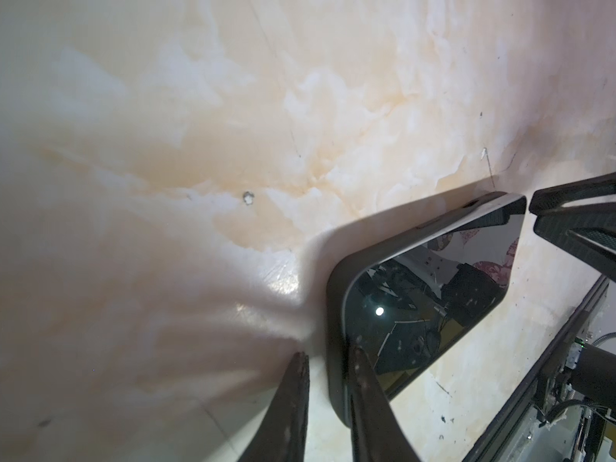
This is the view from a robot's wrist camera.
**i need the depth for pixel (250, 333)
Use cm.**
Its depth is about 8.7 centimeters.

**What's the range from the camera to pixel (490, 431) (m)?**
Approximately 0.237 meters.

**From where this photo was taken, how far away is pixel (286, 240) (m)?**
About 0.087 meters from the camera.

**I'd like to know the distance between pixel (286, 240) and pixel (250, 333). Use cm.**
It's about 3.0 centimeters.

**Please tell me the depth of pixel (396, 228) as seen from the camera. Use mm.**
It's roughly 115 millimeters from the lens.

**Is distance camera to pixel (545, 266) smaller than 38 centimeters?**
yep

